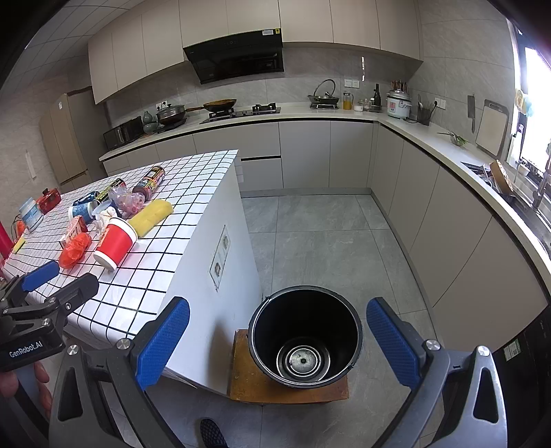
The camera is separated from pixel <190, 407> by 75.4 cm.
Of pixel <229, 103> and pixel <173, 362>, the one sitting further away is pixel <229, 103>.
Depth-wise, pixel <334, 272> exceeds pixel <444, 259> by 49.9 cm.
The camera is separated from pixel <338, 116> by 152.6 cm.
Along the camera's viewing axis, pixel <97, 203> is 46.5 cm out.
The vector from pixel <173, 362> to pixel <229, 103> has a length of 208.4 cm.
